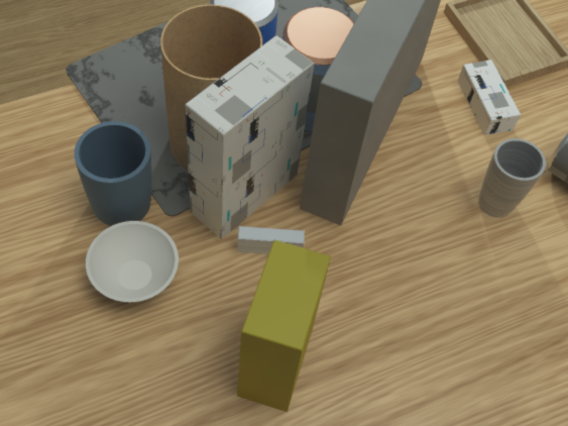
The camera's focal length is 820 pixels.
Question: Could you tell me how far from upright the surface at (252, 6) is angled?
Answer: approximately 90°

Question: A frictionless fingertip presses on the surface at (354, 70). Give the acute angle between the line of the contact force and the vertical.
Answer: approximately 0°

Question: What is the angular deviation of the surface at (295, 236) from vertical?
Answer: approximately 89°

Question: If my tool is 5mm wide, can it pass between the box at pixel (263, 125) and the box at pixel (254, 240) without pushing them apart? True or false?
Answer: true

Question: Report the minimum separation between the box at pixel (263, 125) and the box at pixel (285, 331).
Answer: approximately 88mm

